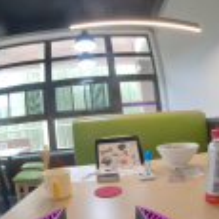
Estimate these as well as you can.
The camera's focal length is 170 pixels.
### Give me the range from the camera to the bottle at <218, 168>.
11.9 inches

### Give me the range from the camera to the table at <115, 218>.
12.3 inches

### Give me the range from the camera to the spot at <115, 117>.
60.5 inches

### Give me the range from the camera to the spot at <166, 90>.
129.5 inches

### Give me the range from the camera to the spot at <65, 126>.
128.1 inches

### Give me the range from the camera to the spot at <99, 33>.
135.7 inches

